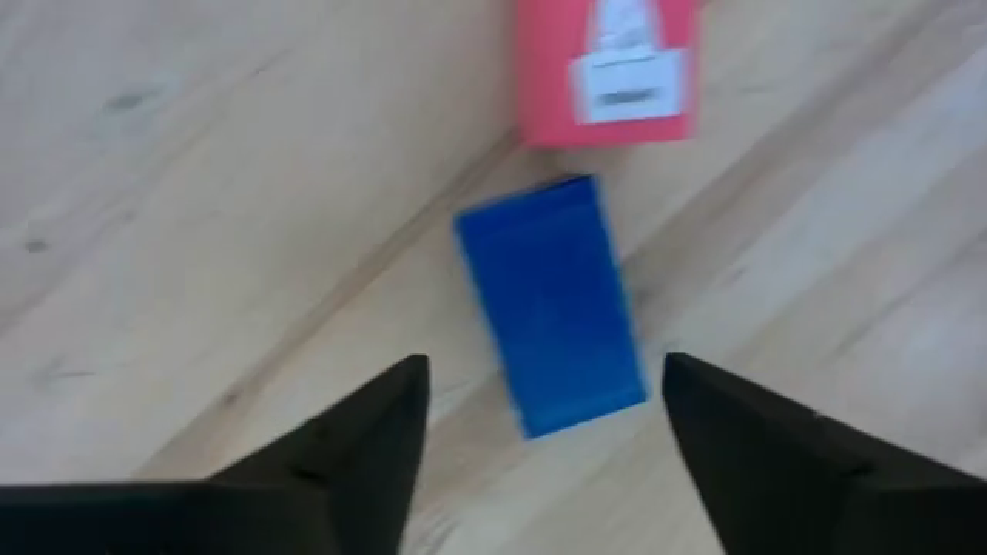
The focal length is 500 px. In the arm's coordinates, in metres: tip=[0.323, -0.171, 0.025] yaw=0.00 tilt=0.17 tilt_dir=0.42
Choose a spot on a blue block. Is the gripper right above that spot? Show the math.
Blue block: pixel (551, 306)
Going straight down, the gripper lands at: (528, 342)
Offset right in the picture ~ 0.006 m
Offset up in the picture ~ 0.009 m
Picture right, in the arm's axes = (cos(yaw), sin(yaw)) = (cos(0.00), sin(0.00)) = (1.000, 0.000)
Picture up, in the arm's axes = (-sin(yaw), cos(yaw)) = (0.000, 1.000)
Move = offset right * picture right + offset up * picture up = 0.006 * (1.000, 0.000) + 0.009 * (0.000, 1.000) = (0.006, 0.009) m
Target = tip + move = (0.323, -0.171) + (0.006, 0.009) = (0.329, -0.162) m
Distance to move = sqrt(0.006**2 + 0.009**2) = 0.011 m
Lined up (within 0.02 m)? 0.011 < 0.02, so yes
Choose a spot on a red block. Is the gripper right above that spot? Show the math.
Red block: pixel (606, 70)
Going straight down, the gripper lands at: (528, 342)
Offset right in the picture ~ 0.011 m
Offset up in the picture ~ 0.061 m
Picture right, in the arm's axes = (cos(yaw), sin(yaw)) = (cos(0.00), sin(0.00)) = (1.000, 0.000)
Picture up, in the arm's axes = (-sin(yaw), cos(yaw)) = (0.000, 1.000)
Move = offset right * picture right + offset up * picture up = 0.011 * (1.000, 0.000) + 0.061 * (0.000, 1.000) = (0.011, 0.061) m
Target = tip + move = (0.323, -0.171) + (0.011, 0.061) = (0.334, -0.110) m
Distance to move = sqrt(0.011**2 + 0.061**2) = 0.062 m
Lined up (within 0.02 m)? 0.062 >= 0.02, so no
